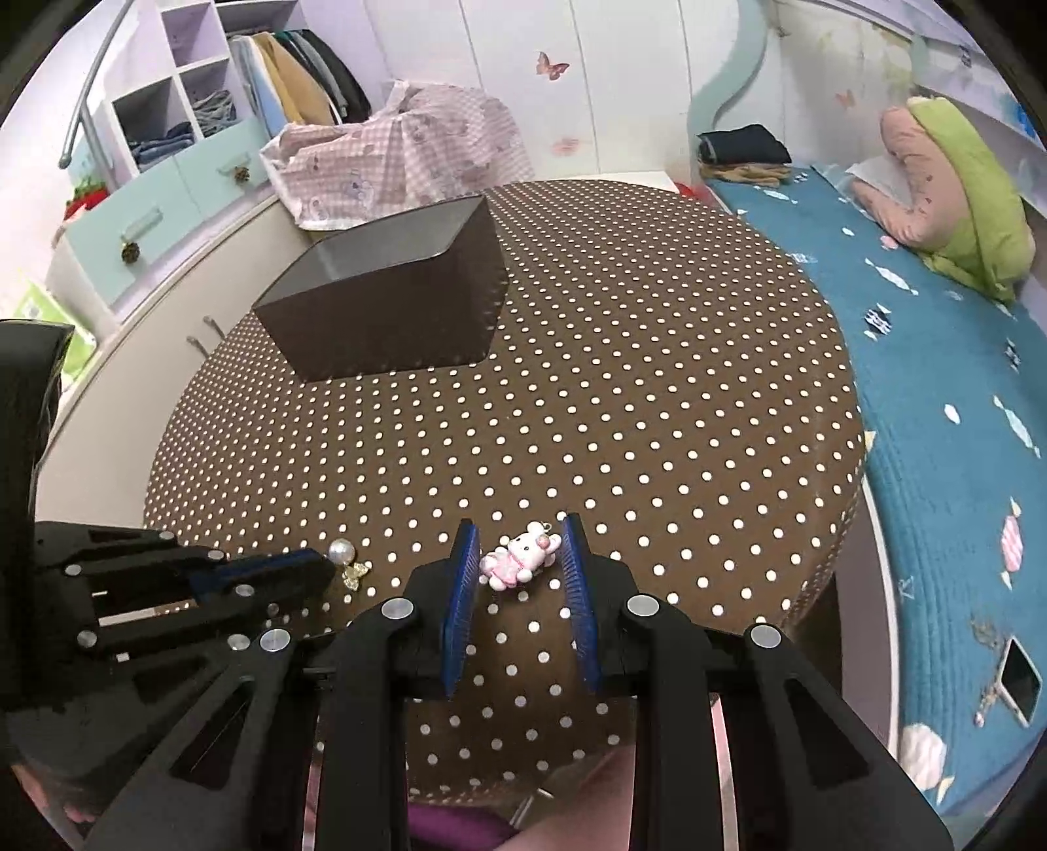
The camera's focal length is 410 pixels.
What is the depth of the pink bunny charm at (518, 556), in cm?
12.7
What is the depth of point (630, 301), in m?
0.228
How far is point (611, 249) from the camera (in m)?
0.275
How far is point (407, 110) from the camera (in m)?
1.115
